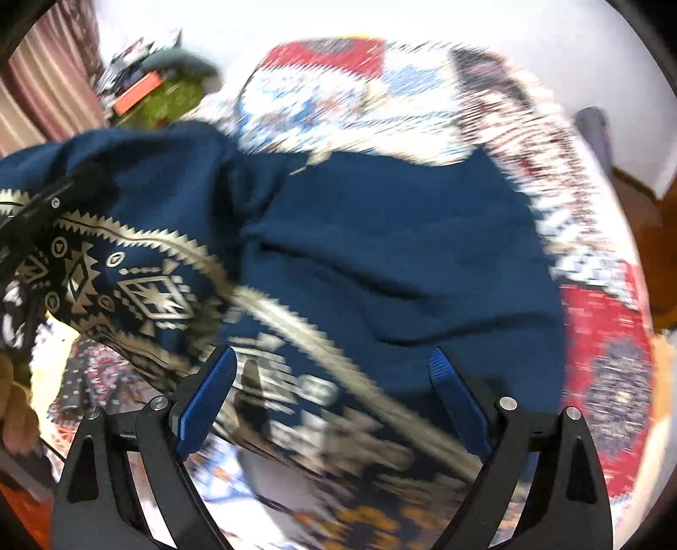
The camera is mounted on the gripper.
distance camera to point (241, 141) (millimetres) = 419
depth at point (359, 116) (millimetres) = 382
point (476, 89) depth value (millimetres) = 286
